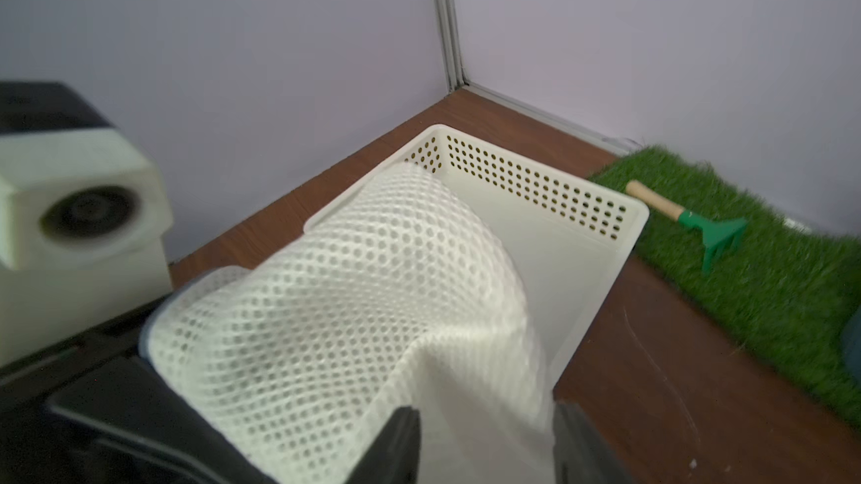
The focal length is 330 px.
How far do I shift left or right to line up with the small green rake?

right: 304 millimetres

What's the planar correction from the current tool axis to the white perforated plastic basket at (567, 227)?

right: 129 millimetres; down: 108 millimetres

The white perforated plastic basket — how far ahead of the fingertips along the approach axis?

360 millimetres

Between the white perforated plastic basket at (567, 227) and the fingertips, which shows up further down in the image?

the fingertips

